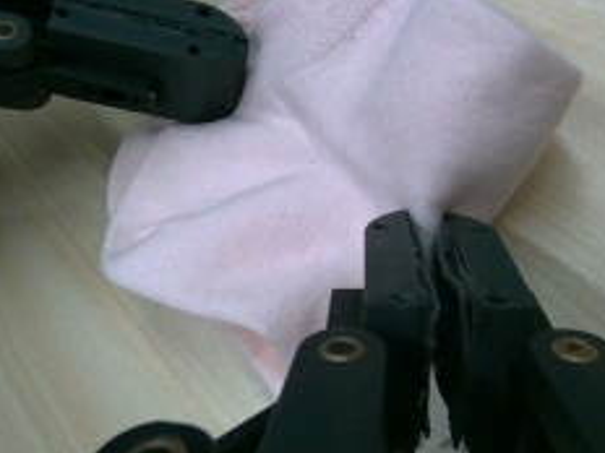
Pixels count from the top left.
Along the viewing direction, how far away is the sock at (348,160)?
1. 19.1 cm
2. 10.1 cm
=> 2. 10.1 cm
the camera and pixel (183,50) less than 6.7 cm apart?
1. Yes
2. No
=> 2. No
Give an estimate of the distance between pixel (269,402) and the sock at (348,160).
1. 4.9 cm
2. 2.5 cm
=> 1. 4.9 cm
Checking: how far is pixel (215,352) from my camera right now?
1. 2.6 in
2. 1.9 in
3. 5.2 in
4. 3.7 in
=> 3. 5.2 in
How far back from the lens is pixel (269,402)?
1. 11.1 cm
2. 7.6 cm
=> 1. 11.1 cm
